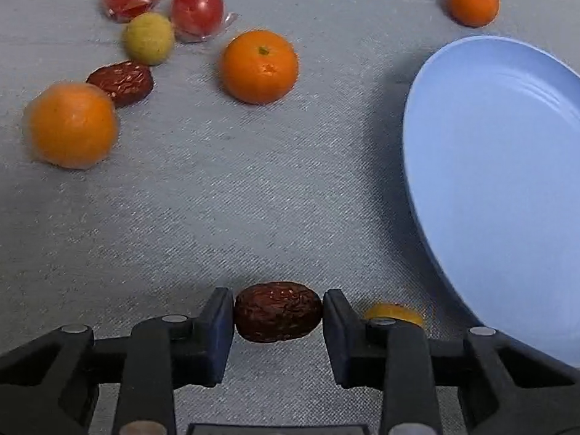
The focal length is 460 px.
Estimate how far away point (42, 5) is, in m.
0.233
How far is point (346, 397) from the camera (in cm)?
18.3
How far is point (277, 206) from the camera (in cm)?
21.2
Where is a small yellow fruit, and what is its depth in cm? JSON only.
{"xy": [148, 37], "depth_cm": 21.3}
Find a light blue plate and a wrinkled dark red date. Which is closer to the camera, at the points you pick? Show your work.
Light blue plate: pixel (535, 206), depth ≈ 23.8 cm
Wrinkled dark red date: pixel (268, 312), depth ≈ 13.4 cm
Compare the depths: 13.4 < 23.8
Closer to the camera: wrinkled dark red date
